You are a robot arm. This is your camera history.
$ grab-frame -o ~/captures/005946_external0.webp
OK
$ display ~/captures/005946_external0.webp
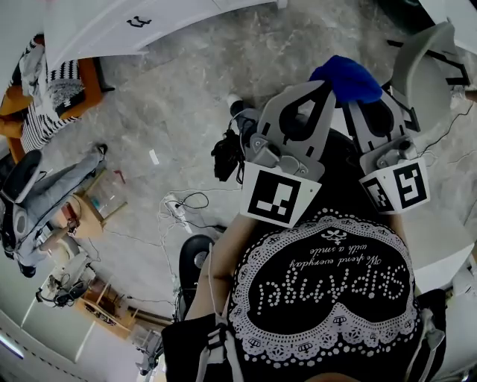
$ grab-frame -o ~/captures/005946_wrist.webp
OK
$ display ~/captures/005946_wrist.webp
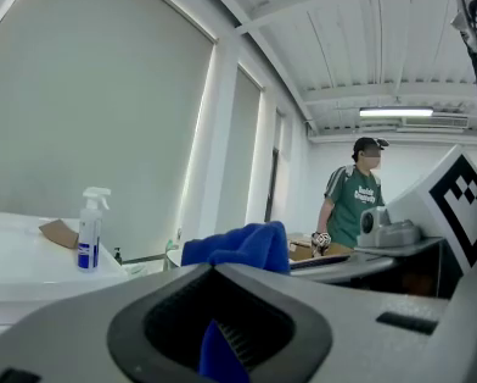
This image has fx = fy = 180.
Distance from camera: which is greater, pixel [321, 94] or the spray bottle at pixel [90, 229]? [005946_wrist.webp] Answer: pixel [321, 94]
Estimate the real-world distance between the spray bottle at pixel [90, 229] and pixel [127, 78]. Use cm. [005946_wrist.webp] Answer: 102 cm
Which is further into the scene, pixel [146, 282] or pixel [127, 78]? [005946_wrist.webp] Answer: pixel [127, 78]
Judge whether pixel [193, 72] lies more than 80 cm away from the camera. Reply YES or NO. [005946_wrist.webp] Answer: YES
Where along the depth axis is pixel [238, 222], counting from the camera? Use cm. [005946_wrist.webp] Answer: 230 cm
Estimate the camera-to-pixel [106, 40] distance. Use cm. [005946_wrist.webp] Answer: 72 cm
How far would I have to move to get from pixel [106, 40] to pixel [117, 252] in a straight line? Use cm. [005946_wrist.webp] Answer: 135 cm
